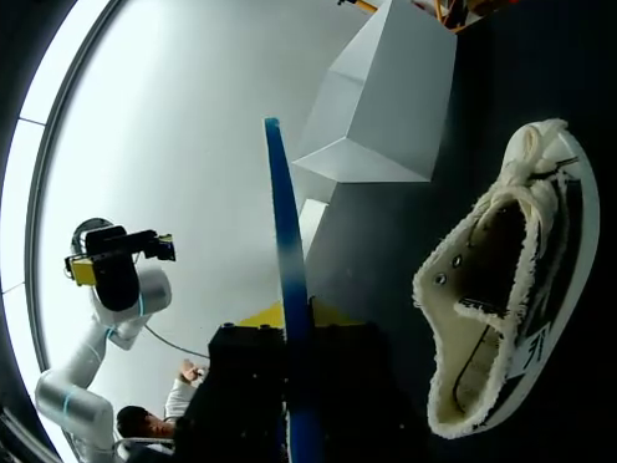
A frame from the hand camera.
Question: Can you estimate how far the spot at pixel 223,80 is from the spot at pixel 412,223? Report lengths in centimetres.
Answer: 143.9

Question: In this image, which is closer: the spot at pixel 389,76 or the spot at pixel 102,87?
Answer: spot at pixel 389,76

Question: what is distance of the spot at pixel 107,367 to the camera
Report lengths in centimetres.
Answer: 141.2

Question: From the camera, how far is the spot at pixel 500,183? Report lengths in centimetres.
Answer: 13.7

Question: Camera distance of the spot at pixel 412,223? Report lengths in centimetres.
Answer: 35.0

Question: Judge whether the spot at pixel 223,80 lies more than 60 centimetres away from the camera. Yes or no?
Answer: Yes.

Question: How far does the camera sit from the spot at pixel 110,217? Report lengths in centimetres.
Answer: 130.0

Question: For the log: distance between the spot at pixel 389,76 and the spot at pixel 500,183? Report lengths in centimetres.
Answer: 23.5

